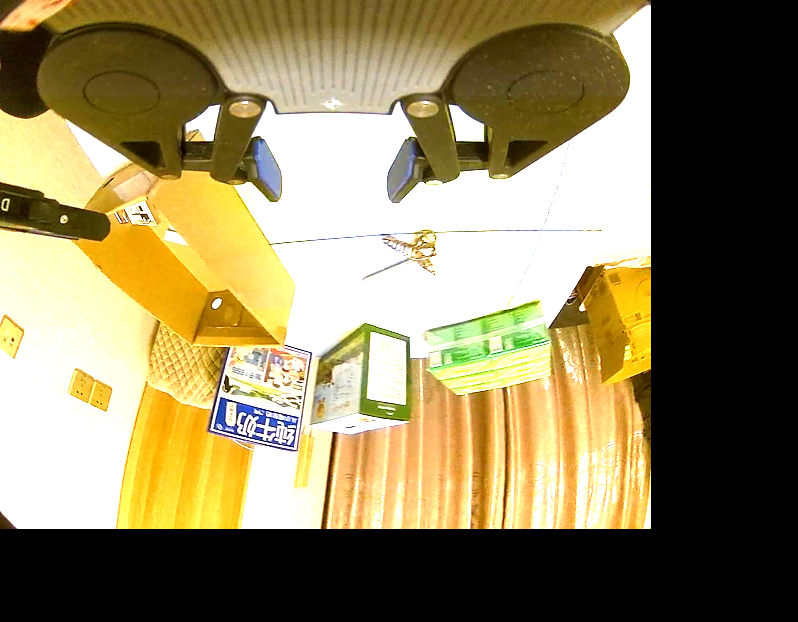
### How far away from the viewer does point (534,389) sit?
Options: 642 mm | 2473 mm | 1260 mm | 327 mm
1260 mm

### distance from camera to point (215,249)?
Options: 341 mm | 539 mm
341 mm

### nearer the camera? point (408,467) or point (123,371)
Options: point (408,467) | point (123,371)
point (123,371)

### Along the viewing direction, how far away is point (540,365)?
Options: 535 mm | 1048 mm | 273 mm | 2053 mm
535 mm

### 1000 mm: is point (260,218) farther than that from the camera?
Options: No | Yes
No

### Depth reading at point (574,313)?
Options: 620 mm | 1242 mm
1242 mm

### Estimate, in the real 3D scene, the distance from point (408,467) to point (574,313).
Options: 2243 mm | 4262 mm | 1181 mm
1181 mm

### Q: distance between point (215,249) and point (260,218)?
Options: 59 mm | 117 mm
117 mm

